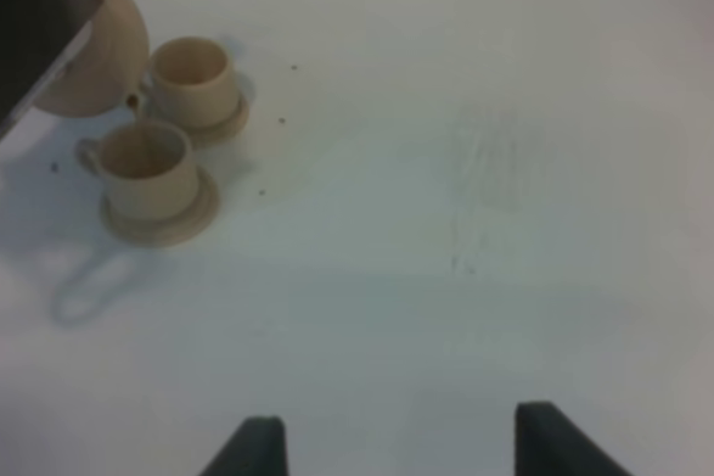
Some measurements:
Prompt: Depth of the teacups at (146, 167) from the viewer?
Response: 466 mm

Prompt: Left/right offset of the teacups at (146, 167) with respect to the end effector?
Response: 131 mm left

